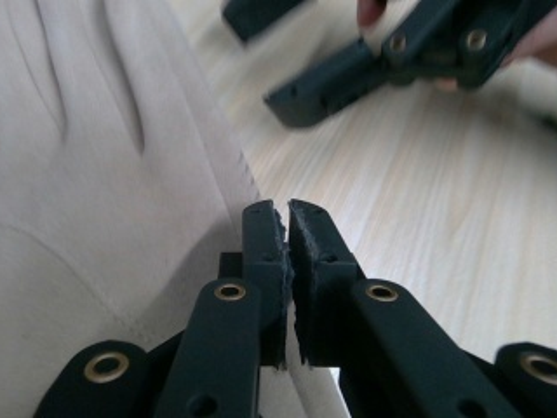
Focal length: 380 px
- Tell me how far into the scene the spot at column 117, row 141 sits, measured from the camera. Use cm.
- 13.9 cm
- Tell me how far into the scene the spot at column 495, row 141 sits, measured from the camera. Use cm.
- 22.9 cm
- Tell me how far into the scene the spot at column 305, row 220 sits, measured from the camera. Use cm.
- 9.3 cm
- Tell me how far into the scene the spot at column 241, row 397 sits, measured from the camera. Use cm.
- 4.9 cm
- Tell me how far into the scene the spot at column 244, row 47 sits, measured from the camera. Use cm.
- 19.7 cm
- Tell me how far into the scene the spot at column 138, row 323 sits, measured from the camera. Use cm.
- 10.0 cm
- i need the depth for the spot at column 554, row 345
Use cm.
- 17.5 cm
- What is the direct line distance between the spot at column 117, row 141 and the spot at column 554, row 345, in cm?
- 20.4 cm
